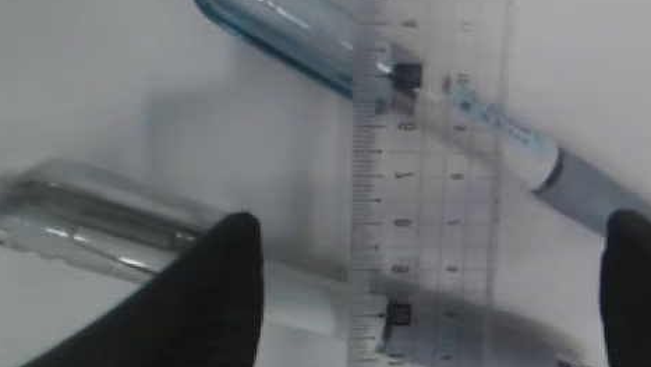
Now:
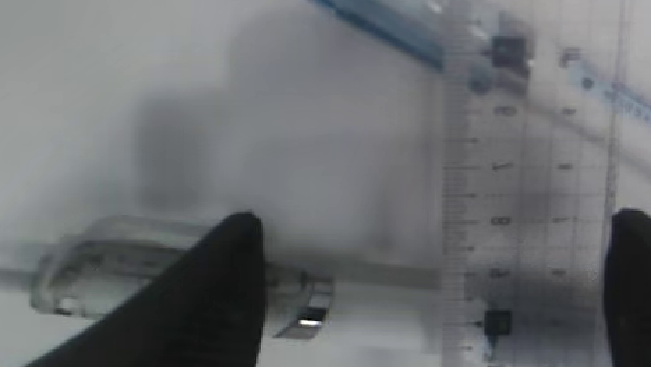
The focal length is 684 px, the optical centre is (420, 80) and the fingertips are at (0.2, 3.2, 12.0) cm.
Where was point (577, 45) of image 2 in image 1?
[467, 72]
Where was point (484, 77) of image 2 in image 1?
[388, 96]
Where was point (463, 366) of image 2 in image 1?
[367, 354]
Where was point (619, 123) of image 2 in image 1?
[501, 140]
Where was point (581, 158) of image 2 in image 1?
[471, 169]
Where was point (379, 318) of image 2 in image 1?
[295, 303]
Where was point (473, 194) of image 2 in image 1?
[378, 199]
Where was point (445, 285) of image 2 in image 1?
[352, 279]
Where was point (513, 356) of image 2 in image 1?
[412, 345]
